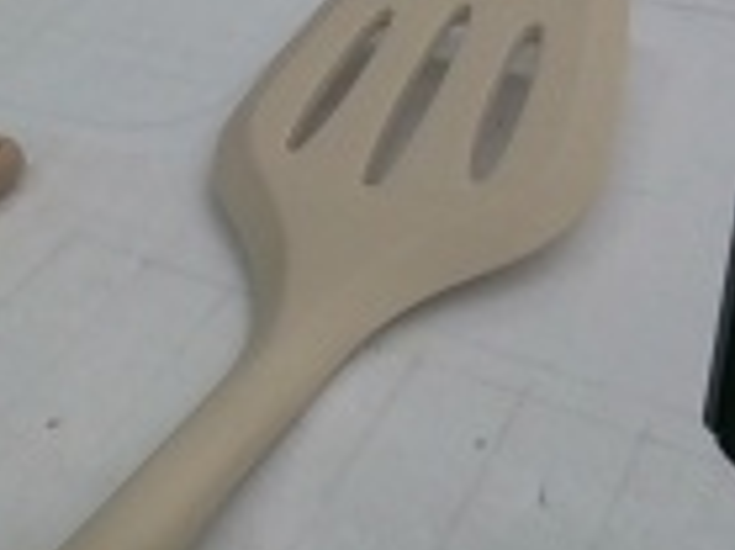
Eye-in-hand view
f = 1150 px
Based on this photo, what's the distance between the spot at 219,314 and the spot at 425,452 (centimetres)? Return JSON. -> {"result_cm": 4.9}
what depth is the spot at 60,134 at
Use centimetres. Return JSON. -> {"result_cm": 26.2}
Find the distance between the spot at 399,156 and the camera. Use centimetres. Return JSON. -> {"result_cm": 22.9}
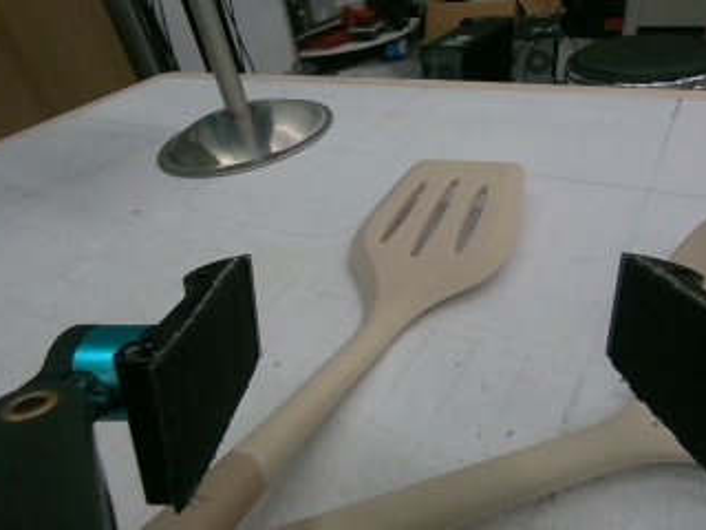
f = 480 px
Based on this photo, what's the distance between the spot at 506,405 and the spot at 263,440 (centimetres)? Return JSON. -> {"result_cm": 8.0}
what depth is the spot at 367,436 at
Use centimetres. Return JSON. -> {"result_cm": 16.3}
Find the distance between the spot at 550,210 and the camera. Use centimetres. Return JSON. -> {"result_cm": 24.2}
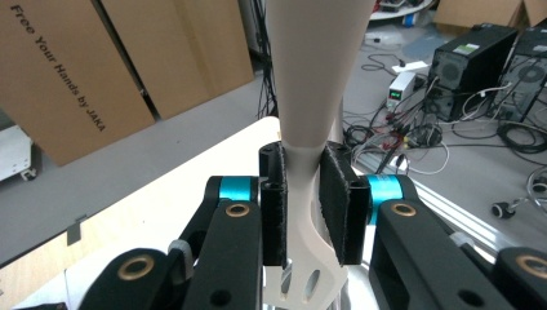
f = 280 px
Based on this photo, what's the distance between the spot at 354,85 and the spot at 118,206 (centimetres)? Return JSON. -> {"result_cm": 168.7}
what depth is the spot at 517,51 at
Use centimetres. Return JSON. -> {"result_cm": 122.6}
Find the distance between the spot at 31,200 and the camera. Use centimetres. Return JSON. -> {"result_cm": 152.1}
